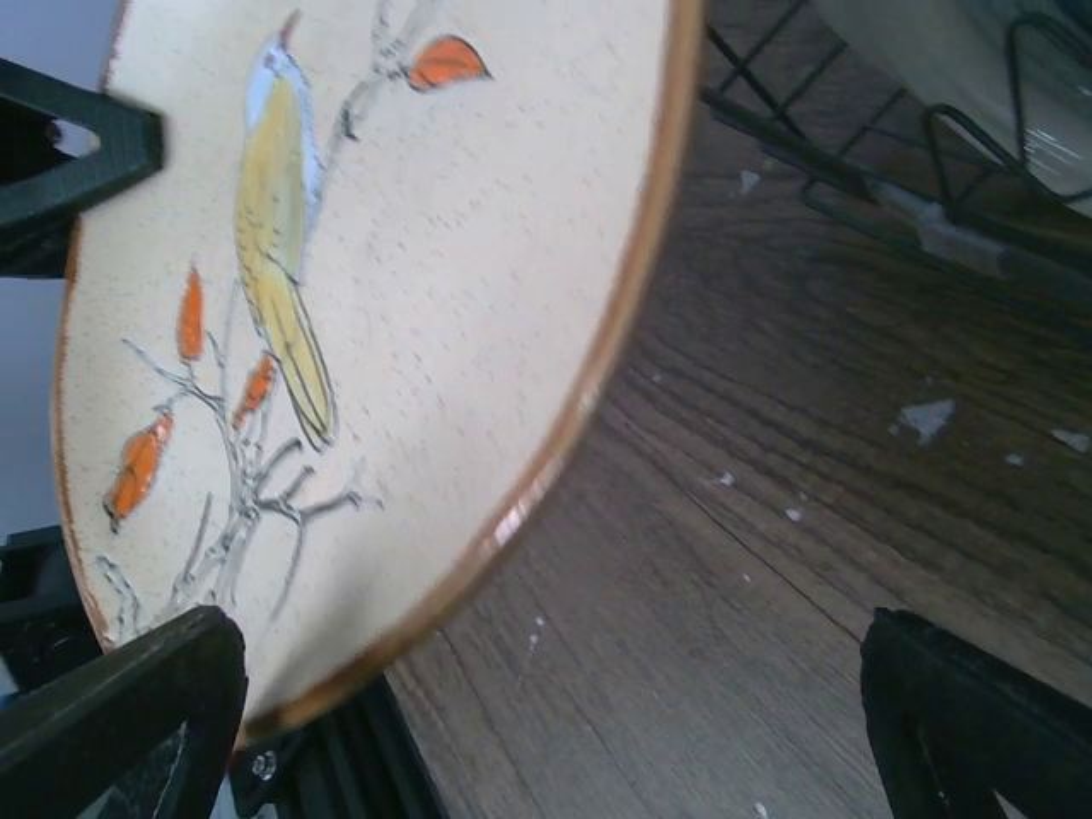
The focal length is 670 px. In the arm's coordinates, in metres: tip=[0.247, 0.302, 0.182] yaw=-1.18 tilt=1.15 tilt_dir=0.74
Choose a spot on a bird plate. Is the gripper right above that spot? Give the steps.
Bird plate: at (343, 331)
Going straight down, the gripper lands at: (884, 760)
Offset right in the image ≈ -0.025 m
Offset up in the image ≈ 0.052 m
Image right, in the arm's axes = (cos(yaw), sin(yaw)) = (cos(-1.18), sin(-1.18)) = (0.381, -0.925)
Image up, in the arm's axes = (-sin(yaw), cos(yaw)) = (0.925, 0.381)
Move = offset right · image right + offset up · image up = -0.025 · (0.381, -0.925) + 0.052 · (0.925, 0.381) = (0.039, 0.043) m
Target = tip + move = (0.247, 0.302) + (0.039, 0.043) = (0.286, 0.345) m
Distance to move = √(0.039² + 0.043²) = 0.058 m
Lined up (within 0.02 m)? 0.058 ≥ 0.02, so no
